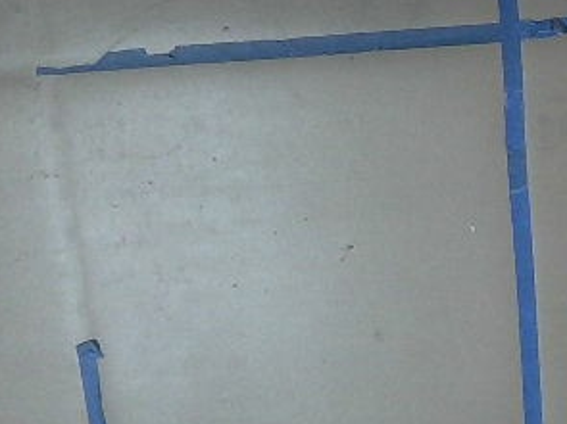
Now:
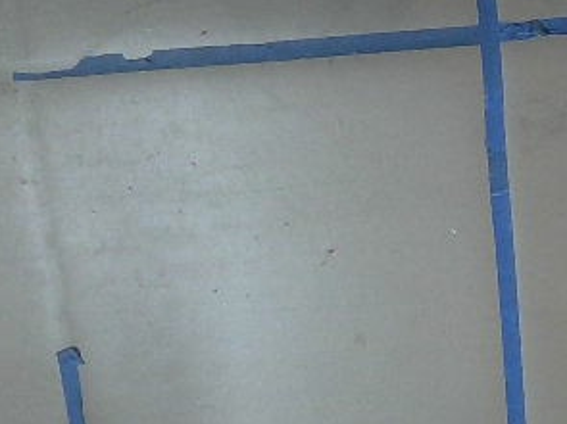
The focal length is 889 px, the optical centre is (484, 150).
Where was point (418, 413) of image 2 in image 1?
[434, 410]
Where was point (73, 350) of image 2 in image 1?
[93, 342]
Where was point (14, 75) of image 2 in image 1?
[37, 70]
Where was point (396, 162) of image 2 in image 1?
[416, 158]
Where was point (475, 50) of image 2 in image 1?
[496, 48]
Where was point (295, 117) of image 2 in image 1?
[315, 114]
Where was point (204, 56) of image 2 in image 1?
[226, 52]
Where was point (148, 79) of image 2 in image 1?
[170, 74]
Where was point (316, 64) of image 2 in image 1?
[336, 60]
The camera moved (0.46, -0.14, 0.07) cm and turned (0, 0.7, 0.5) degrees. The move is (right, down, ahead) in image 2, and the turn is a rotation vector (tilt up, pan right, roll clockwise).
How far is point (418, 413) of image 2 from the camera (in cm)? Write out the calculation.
In image 1: (434, 410)
Lens distortion: small
With the camera's turn undone = (434, 410) rotated by (0, -0.7, -0.5) degrees = (425, 411)
Shift in x = 425 − 418 = 7 px, too small to triangulate
Depth ≈ 50.3 cm
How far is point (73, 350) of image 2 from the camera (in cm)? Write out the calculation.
In image 1: (93, 342)
Lens distortion: small
With the camera's turn undone = (93, 342) rotated by (0, -0.7, -0.5) degrees = (82, 347)
Shift in x = 82 − 73 = 9 px, too small to triangulate
Depth ≈ 49.8 cm
